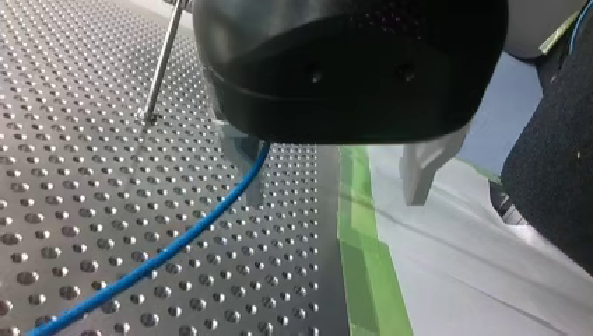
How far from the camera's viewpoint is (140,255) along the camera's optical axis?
249mm

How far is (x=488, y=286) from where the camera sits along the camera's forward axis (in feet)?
1.36

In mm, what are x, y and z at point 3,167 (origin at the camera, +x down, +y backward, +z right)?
(-8, -258, -181)

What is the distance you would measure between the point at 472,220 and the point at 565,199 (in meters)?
0.17

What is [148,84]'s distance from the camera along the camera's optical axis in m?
0.46

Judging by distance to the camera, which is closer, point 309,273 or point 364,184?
point 309,273

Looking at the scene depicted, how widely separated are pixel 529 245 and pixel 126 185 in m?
0.55

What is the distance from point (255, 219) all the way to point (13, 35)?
1.021 feet

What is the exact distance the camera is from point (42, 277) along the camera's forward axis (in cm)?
20.6

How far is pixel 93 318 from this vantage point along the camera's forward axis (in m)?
0.20

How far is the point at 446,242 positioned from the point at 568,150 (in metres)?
0.33

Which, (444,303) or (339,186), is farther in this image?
(339,186)

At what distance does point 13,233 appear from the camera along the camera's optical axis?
0.22 m

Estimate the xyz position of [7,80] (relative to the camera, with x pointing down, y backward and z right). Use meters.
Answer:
(-0.082, -0.345, -0.238)

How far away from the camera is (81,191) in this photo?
0.886 feet

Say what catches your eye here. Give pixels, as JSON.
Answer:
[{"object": "cable", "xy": [174, 245]}]

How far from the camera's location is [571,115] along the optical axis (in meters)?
0.67

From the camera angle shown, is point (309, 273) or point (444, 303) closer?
point (309, 273)
